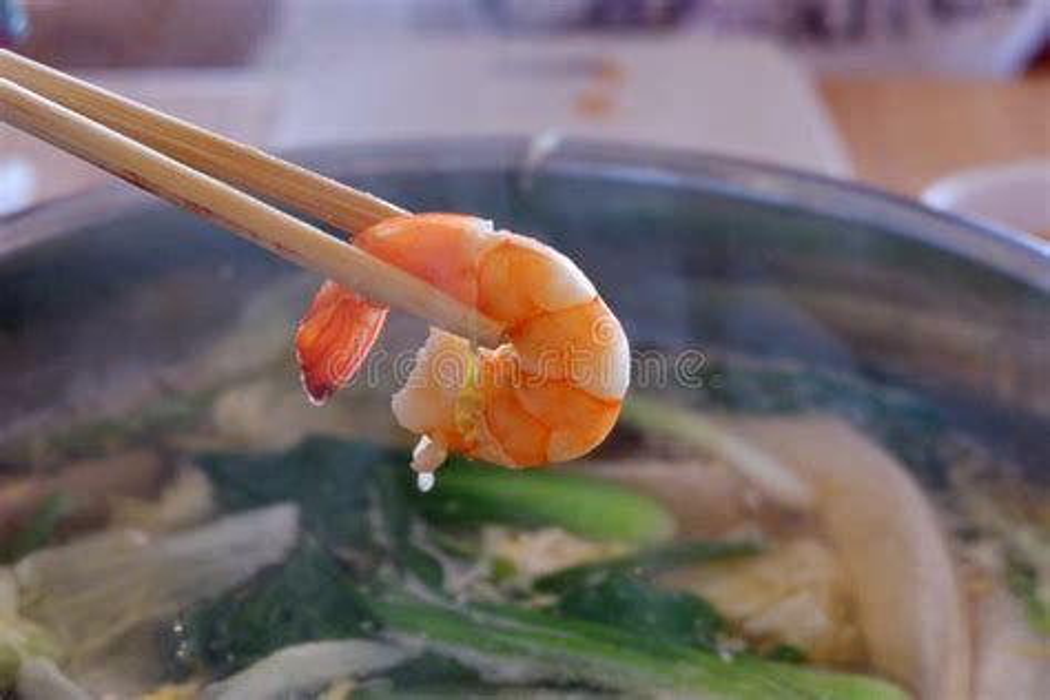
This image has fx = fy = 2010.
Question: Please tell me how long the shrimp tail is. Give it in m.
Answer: 0.018 meters

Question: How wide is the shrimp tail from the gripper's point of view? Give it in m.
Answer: 0.012 meters

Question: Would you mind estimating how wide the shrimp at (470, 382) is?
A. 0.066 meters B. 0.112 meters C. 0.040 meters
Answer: C.

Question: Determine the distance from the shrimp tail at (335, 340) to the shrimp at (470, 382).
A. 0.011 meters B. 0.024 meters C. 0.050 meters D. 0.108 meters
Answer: B.

